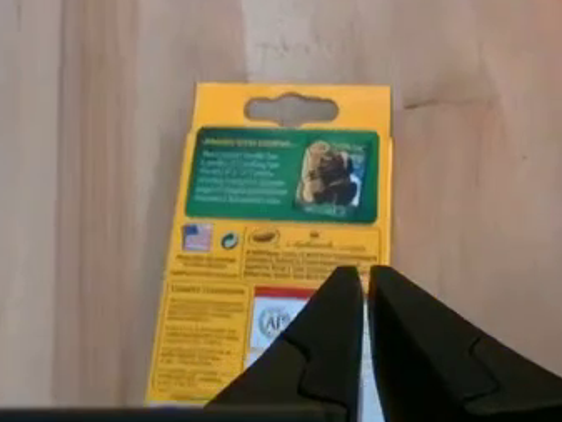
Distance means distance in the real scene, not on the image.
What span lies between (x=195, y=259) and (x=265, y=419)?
0.467 ft

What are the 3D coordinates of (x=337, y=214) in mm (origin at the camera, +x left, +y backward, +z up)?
(-18, -173, -1)

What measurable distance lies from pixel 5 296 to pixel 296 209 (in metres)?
0.105

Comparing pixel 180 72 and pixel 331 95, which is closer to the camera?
pixel 331 95

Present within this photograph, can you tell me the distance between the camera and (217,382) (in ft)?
0.534

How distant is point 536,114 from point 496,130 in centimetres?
1.6

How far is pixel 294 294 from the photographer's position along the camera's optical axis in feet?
0.549

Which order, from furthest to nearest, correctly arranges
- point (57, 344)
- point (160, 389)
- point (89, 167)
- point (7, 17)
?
point (7, 17) → point (89, 167) → point (57, 344) → point (160, 389)

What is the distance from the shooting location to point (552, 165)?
178 mm

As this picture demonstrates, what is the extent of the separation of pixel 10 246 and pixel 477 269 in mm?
162

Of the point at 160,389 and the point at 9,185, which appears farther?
the point at 9,185

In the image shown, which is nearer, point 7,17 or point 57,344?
point 57,344

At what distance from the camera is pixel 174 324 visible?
170 mm

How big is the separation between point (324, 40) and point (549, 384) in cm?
17.2

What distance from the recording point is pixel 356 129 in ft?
0.599

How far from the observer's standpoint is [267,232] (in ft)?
0.573

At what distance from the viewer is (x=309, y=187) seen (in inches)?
6.99

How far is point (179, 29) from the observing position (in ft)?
0.729

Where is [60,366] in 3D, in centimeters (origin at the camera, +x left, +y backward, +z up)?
(7.1, -18.3, -5.0)

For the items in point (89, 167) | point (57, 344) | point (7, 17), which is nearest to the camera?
point (57, 344)

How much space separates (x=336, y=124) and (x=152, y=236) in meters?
0.074

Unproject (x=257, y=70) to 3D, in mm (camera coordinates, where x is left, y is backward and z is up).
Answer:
(9, -209, 54)

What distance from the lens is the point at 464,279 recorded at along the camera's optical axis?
0.561 feet
